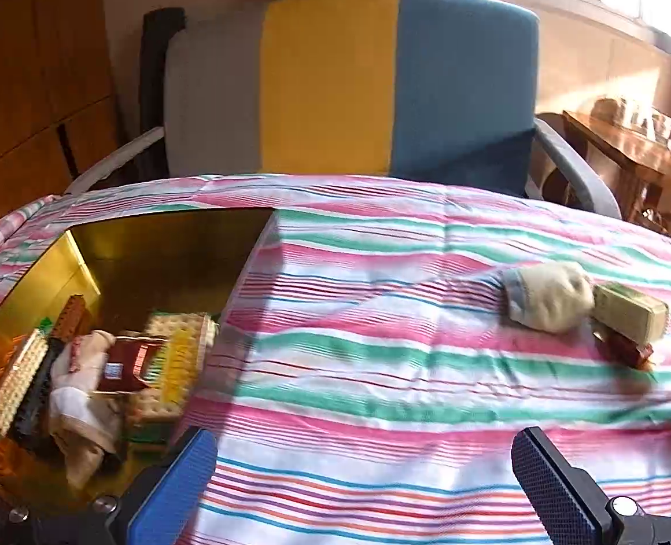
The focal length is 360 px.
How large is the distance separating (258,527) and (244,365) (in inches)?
4.36

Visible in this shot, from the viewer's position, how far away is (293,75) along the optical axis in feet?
2.887

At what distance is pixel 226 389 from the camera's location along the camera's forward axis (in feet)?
0.651

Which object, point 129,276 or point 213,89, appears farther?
point 213,89

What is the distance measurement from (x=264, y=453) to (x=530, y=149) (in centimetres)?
94.8

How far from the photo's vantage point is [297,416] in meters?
0.201

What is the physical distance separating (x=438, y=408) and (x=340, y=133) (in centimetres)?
86.2

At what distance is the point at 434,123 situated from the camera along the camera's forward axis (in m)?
0.849

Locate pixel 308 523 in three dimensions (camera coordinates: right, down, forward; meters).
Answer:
(-0.016, 0.124, 0.147)

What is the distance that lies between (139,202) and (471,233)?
45.7 centimetres

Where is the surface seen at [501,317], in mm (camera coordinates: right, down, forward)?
(131, 33, 257)

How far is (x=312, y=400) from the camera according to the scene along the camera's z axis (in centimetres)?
20.8

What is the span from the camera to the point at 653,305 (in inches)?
7.31

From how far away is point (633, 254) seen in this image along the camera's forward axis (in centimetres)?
31.6

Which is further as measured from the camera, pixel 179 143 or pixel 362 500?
pixel 179 143

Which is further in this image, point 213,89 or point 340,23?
point 213,89

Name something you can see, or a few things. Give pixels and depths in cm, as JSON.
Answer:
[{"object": "round bench", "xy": [393, 440], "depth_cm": 18.4}]

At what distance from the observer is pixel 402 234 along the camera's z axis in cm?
35.0
